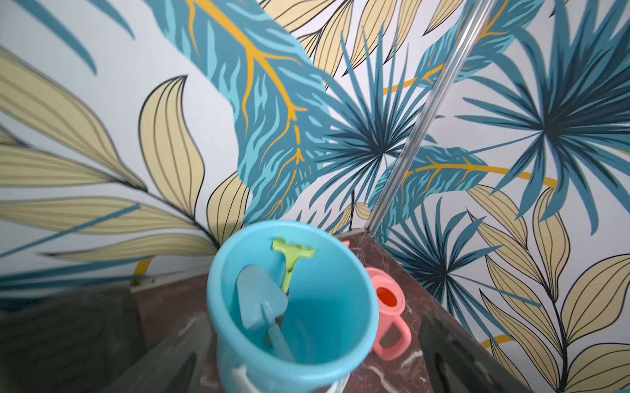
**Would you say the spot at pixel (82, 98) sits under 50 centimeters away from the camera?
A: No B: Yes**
B

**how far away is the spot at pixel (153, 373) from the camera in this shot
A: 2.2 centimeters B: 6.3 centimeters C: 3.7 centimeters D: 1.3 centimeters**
B

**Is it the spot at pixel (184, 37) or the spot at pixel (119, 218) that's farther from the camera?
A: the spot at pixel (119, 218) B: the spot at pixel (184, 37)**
A

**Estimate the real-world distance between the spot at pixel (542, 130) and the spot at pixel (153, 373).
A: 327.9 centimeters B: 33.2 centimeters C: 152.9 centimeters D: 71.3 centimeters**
D

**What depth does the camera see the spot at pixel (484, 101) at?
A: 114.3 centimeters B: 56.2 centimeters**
B

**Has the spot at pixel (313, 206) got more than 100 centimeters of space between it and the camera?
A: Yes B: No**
B

